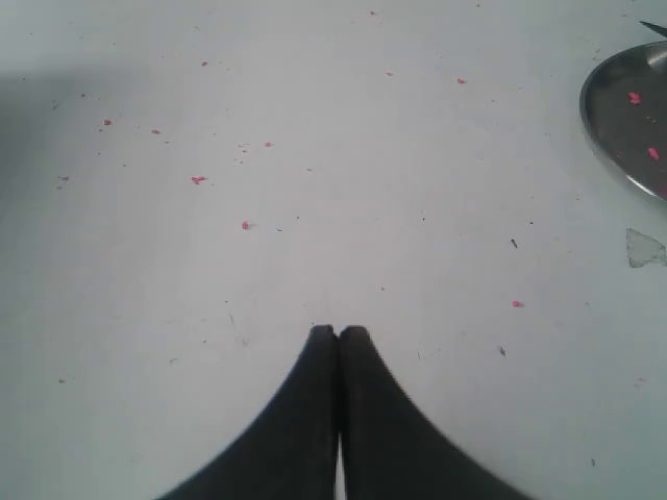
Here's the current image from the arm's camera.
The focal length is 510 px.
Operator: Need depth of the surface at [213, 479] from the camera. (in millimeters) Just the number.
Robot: 62
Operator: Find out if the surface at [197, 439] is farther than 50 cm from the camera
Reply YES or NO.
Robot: NO.
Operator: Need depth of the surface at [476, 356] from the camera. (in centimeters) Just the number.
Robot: 25.6
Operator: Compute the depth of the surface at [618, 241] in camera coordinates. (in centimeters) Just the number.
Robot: 30.8
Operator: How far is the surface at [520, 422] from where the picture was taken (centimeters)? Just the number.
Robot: 23.2
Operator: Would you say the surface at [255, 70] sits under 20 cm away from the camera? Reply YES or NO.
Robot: NO.
